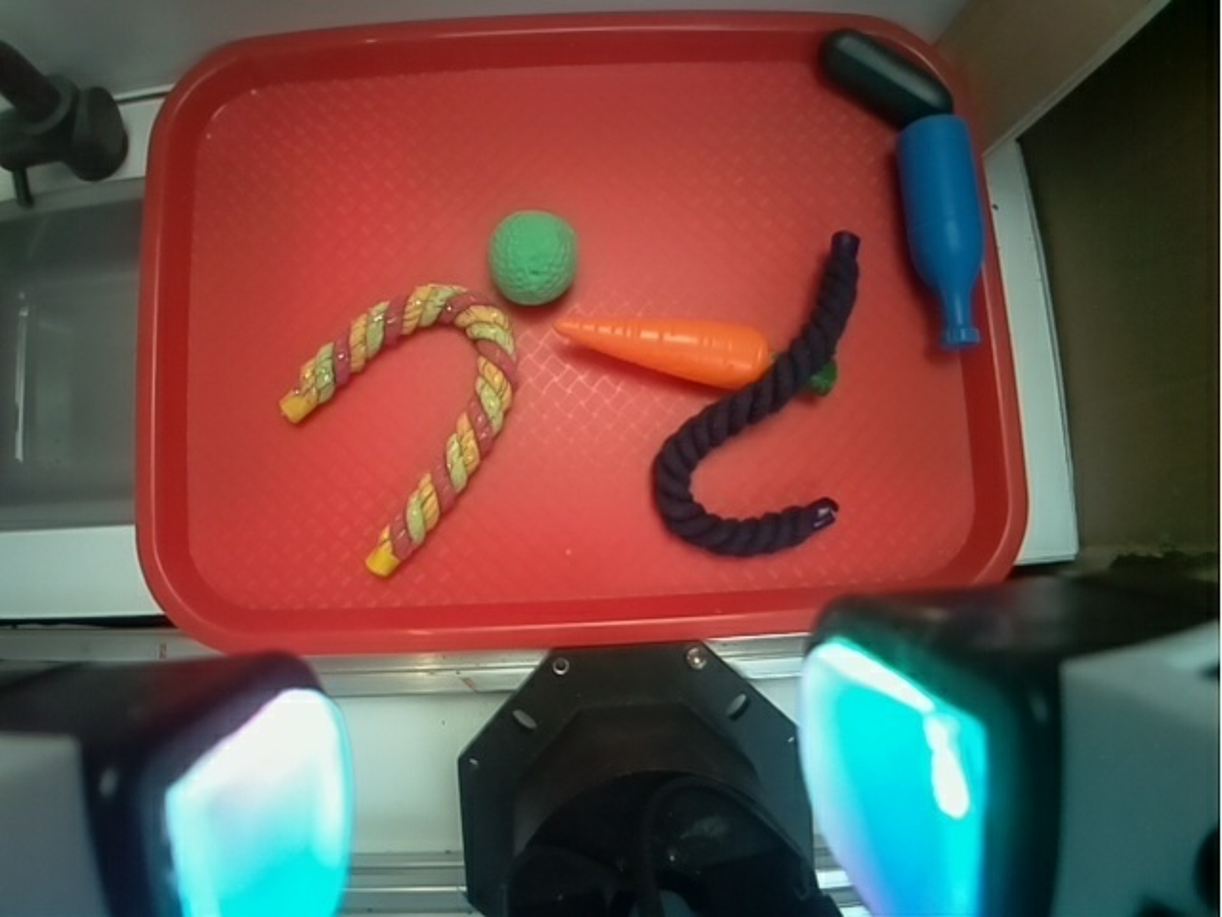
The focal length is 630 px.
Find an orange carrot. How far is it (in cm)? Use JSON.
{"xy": [673, 344], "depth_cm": 26.9}
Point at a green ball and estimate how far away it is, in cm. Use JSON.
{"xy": [531, 258], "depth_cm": 26.8}
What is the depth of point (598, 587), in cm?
27.9
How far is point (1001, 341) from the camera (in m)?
0.278
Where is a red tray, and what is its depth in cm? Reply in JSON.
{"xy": [212, 115], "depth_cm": 29.1}
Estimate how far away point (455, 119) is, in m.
0.295
